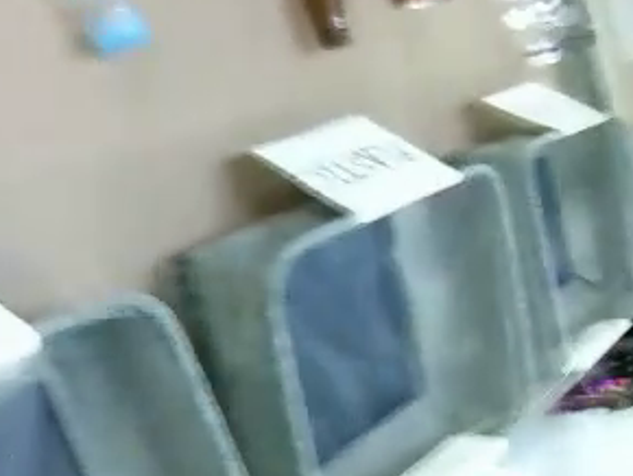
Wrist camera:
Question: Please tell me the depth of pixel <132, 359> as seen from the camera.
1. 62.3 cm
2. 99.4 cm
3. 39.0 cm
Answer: 3. 39.0 cm

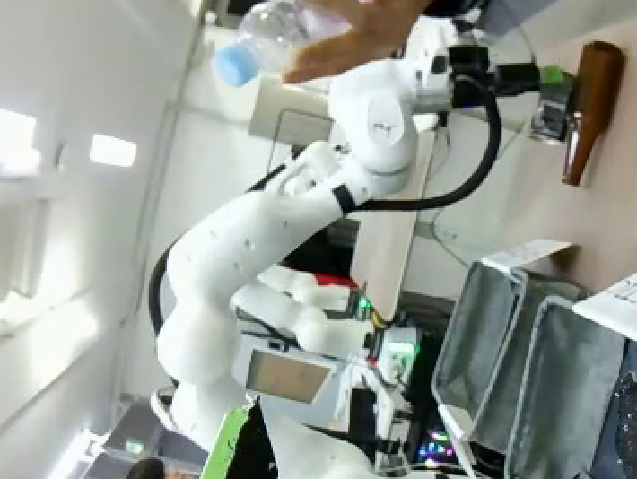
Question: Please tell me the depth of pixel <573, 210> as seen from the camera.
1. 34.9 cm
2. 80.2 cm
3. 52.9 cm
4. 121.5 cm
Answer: 2. 80.2 cm

